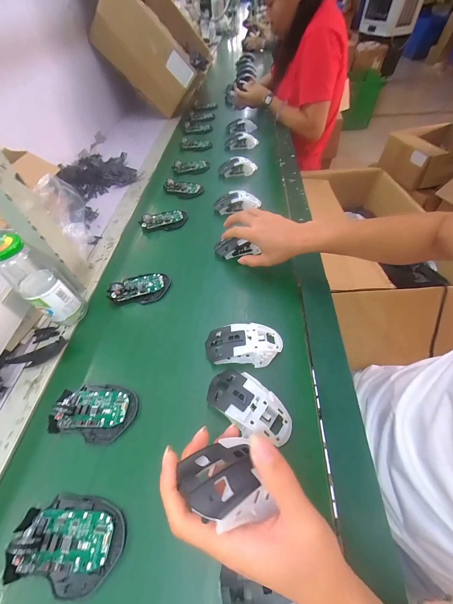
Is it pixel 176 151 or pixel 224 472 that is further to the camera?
pixel 176 151

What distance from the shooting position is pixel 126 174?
736 millimetres

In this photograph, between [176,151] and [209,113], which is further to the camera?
[209,113]

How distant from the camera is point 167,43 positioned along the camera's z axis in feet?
2.590

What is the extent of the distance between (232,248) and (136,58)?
0.882 metres

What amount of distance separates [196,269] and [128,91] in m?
0.887

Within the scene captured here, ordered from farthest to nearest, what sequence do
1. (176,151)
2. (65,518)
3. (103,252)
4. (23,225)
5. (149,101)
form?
(149,101)
(176,151)
(103,252)
(23,225)
(65,518)

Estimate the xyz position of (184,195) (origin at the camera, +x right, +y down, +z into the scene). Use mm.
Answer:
(-114, -289, 649)

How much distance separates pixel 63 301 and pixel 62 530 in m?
0.288

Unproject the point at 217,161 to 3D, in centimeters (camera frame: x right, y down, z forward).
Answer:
(-3.0, -45.6, 77.6)

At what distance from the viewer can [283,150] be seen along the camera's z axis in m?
0.790

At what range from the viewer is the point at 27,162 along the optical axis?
1.653 feet

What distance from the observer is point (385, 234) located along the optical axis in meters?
0.372

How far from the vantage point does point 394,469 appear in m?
0.331

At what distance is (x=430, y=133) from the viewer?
1.535 m

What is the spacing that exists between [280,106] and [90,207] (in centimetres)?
75.5

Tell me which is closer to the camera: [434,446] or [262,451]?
[262,451]

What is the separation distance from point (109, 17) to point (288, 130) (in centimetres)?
67.0

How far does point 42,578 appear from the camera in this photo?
24.0cm

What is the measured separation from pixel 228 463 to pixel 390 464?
0.986 feet

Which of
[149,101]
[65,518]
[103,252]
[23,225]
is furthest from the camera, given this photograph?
[149,101]

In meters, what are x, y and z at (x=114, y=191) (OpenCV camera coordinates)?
(-0.327, -0.323, 0.699)

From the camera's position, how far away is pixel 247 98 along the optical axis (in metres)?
0.917
